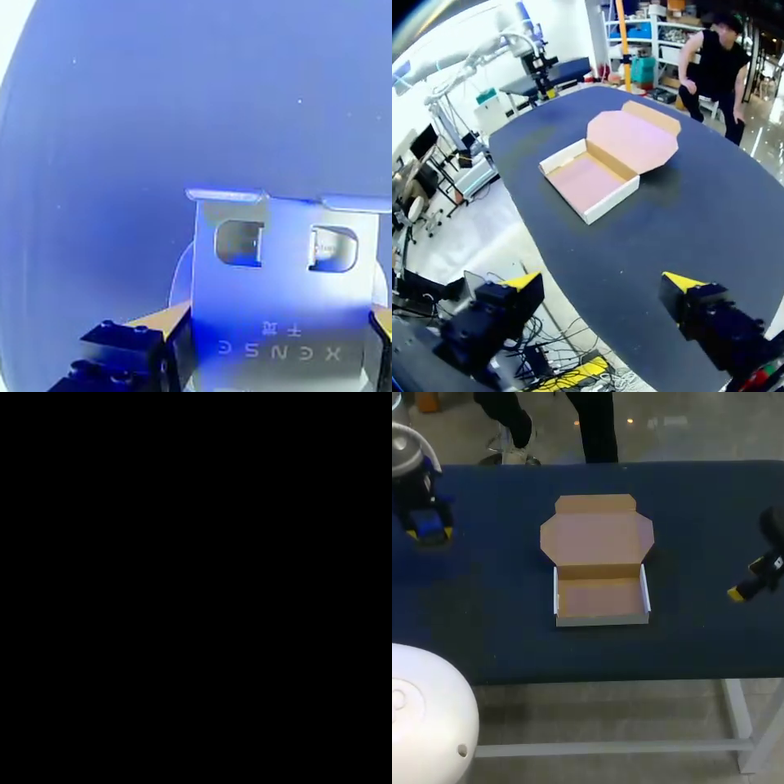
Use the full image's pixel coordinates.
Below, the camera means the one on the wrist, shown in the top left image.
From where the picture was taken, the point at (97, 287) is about 24.1 cm away.
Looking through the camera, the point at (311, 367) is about 8.4 cm away.
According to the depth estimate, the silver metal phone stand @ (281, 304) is 8.6 cm from the camera.
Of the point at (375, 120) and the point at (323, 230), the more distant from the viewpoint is the point at (375, 120).
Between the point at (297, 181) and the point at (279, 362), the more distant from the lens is the point at (297, 181).
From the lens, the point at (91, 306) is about 24.1 cm away.
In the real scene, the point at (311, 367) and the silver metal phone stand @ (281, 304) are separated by 2.5 cm, point to point.
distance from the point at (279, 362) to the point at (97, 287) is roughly 19.0 cm
